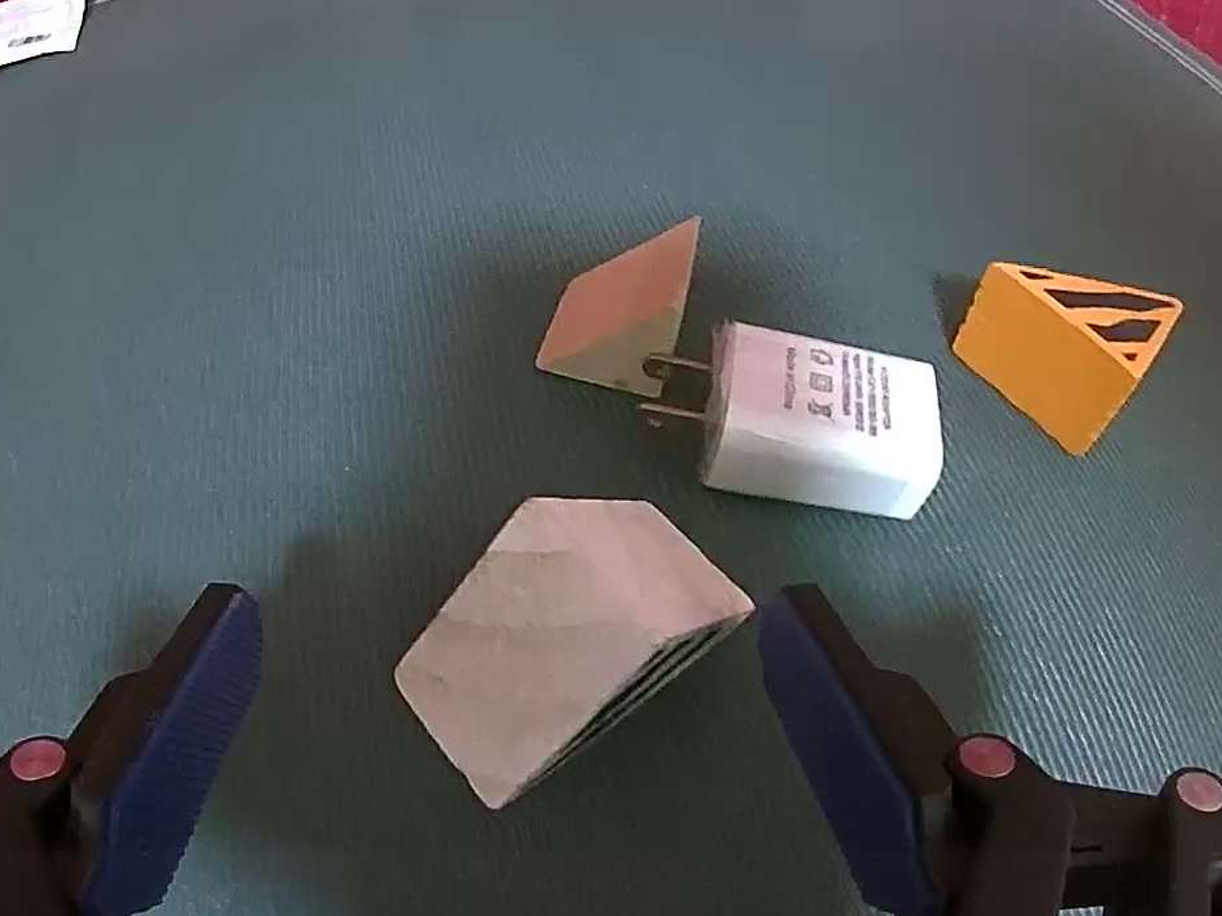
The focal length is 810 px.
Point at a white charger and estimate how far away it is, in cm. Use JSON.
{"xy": [815, 422], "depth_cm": 13.7}
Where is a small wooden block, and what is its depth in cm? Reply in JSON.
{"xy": [1063, 344], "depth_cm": 14.6}
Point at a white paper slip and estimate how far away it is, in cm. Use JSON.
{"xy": [34, 24], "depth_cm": 33.0}
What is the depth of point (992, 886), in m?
0.052
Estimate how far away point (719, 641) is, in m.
0.133
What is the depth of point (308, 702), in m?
0.127
